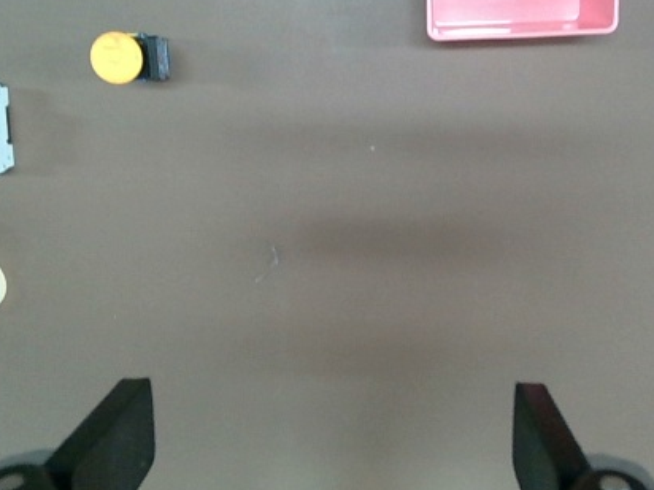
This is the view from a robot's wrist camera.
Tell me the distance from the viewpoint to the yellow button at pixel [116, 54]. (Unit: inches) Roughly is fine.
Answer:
roughly 18 in
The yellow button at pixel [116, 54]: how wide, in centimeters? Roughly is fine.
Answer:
roughly 4 cm
